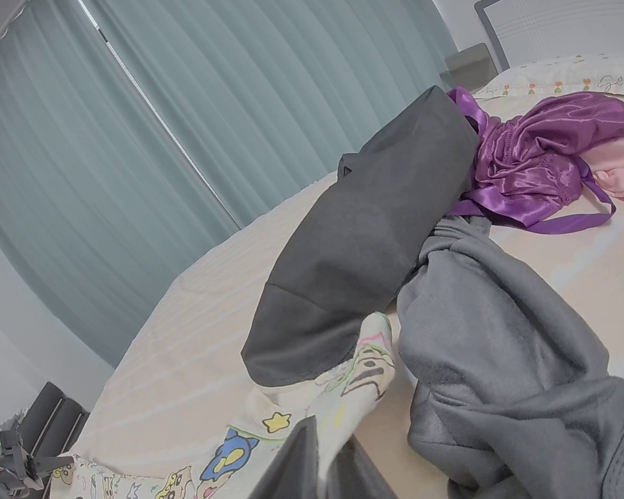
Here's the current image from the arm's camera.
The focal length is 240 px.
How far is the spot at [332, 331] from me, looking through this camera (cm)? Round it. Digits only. 19
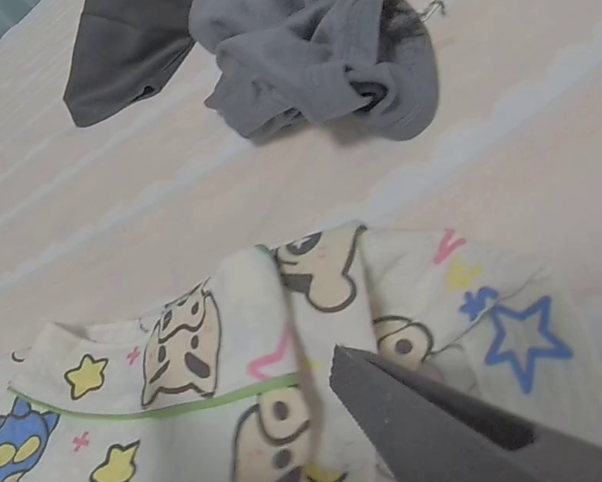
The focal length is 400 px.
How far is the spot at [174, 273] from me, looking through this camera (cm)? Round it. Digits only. 18
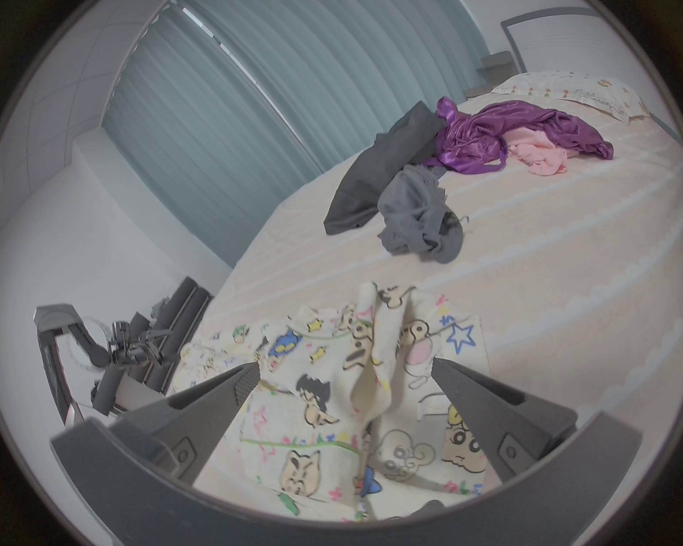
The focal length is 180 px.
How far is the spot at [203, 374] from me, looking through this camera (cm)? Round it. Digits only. 30
